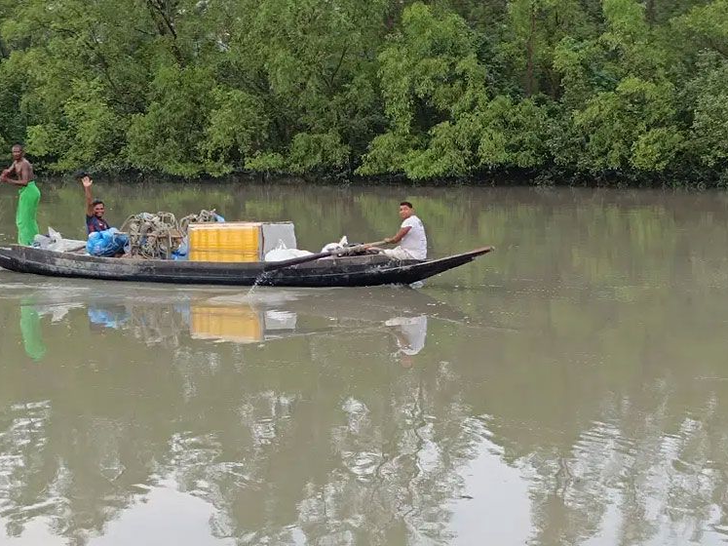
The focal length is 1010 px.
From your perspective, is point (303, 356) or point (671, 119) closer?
point (303, 356)

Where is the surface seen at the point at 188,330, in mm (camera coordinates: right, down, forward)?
(-1779, 579, 10275)

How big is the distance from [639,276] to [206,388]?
292 inches

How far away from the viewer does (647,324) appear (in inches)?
409

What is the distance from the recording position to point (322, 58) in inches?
1239

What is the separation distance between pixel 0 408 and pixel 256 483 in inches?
99.4

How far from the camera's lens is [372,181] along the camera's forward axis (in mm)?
32821

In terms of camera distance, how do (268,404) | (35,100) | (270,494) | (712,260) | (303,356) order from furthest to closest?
(35,100) → (712,260) → (303,356) → (268,404) → (270,494)

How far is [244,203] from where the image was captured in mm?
25865

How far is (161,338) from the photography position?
984 cm

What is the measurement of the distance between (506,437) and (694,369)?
2563mm

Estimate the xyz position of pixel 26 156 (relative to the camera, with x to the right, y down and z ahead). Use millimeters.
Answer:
(-11868, -4102, 35849)

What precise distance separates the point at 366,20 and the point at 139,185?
9.05 meters

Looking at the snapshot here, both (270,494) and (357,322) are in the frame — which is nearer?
(270,494)

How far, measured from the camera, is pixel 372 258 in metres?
11.8

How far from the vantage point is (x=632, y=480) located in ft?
19.8

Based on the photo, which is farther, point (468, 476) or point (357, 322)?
point (357, 322)

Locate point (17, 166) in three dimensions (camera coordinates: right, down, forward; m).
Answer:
(-4.56, -1.40, 13.39)

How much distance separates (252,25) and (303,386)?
25039 millimetres

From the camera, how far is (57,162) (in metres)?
35.3

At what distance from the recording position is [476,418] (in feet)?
23.8

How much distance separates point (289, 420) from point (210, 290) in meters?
5.24

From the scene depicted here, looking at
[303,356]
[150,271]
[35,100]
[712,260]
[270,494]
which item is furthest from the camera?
[35,100]
